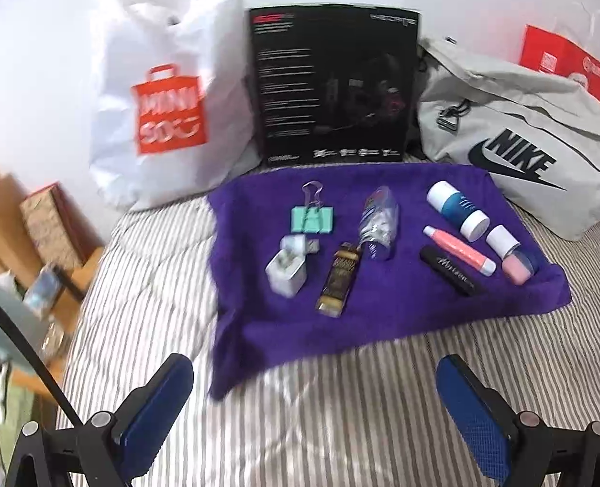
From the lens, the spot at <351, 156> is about 16 inches away.
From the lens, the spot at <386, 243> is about 11 inches away.
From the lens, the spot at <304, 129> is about 15 inches away.
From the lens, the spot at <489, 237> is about 11 inches away.
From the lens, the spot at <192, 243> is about 13 inches away.
